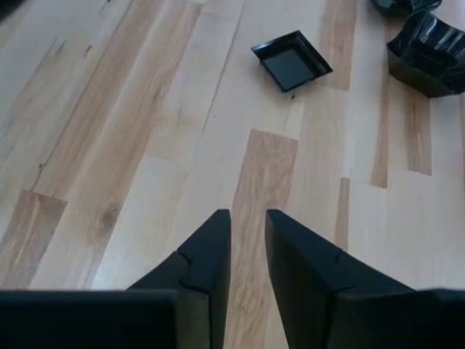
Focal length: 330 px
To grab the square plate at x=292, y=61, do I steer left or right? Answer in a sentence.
The square plate at x=292, y=61 lies to the gripper's right.
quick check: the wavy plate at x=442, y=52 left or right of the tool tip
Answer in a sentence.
To bring the tool in line with the wavy plate at x=442, y=52, nudge it right.
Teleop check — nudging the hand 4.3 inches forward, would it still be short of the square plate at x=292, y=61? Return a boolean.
true
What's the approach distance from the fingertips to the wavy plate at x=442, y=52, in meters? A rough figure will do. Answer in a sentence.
In the gripper's forward direction, the gap from the tips to the wavy plate at x=442, y=52 measures 0.27 meters.
